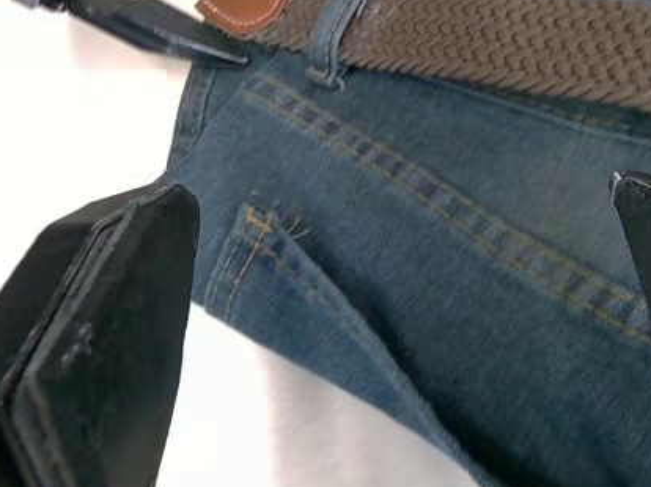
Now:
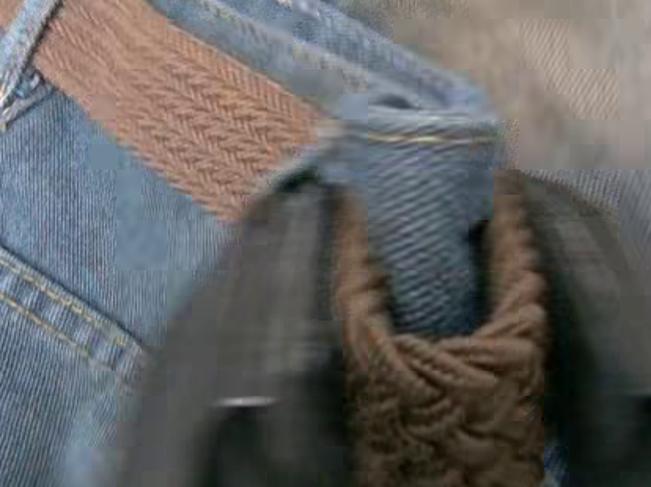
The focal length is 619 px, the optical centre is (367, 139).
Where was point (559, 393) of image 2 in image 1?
on the gripper
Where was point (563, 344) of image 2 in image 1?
on the gripper
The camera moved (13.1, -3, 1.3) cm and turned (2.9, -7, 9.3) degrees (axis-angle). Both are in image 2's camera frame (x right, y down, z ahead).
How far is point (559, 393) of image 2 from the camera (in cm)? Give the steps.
Same point in image 1: it moves with the camera, so can't triangulate
Depth ≈ 6.4 cm
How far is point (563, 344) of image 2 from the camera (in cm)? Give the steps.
Same point in image 1: it moves with the camera, so can't triangulate
Depth ≈ 6.3 cm
